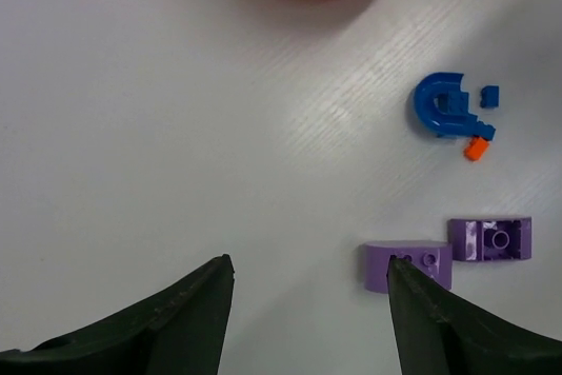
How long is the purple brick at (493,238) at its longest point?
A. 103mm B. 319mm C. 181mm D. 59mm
D
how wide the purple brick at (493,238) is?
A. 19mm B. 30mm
B
